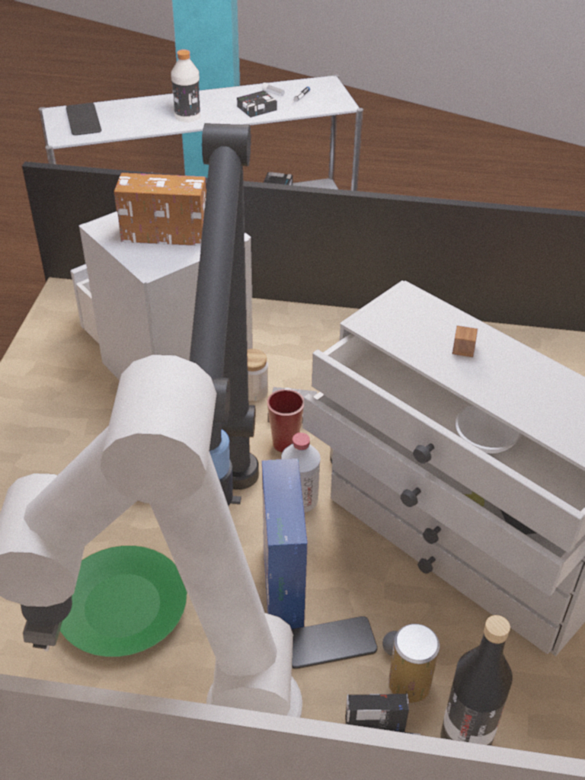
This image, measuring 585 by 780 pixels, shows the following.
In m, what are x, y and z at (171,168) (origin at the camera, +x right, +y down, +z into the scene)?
(-0.530, -0.965, 4.112)

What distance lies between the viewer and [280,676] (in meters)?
1.299

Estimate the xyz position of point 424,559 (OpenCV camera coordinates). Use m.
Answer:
(0.221, 0.283, 1.575)

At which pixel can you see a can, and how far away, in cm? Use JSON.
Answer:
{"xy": [413, 662], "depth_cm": 136.4}

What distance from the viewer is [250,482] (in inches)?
68.87

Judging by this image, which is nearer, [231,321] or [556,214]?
[231,321]

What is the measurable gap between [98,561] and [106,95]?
3.518 metres

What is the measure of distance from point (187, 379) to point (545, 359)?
2.092ft

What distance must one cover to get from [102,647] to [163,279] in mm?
634

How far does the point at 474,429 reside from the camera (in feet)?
4.616

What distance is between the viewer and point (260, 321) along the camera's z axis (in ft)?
6.957

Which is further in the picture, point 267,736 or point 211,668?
point 211,668

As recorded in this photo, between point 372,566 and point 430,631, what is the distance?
24.9cm

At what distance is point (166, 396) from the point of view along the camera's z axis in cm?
97.6

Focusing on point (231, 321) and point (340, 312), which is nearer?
point (231, 321)

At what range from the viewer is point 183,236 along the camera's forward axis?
5.648 feet

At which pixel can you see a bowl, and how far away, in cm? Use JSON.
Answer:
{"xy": [484, 430], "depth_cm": 140.5}

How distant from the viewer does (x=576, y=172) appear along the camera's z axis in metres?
4.126

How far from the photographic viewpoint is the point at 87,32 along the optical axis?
16.965 ft
